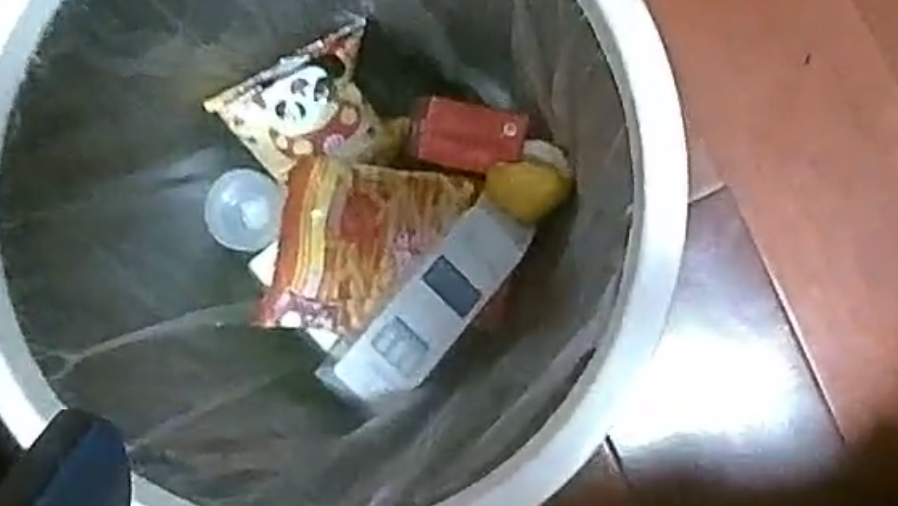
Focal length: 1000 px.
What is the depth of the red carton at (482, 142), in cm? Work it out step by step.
True size ~ 5.4 cm
Opposite edges: (412, 127), (522, 151)
Size in pixels = sqrt((522 - 412)**2 + (151 - 127)**2) = 113 px
Distance from the camera = focal length * true size / size in pixels = 1000 * 5.4 / 113 = 47.8 cm
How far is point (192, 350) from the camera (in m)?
0.408
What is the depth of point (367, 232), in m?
0.460
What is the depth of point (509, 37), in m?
0.411
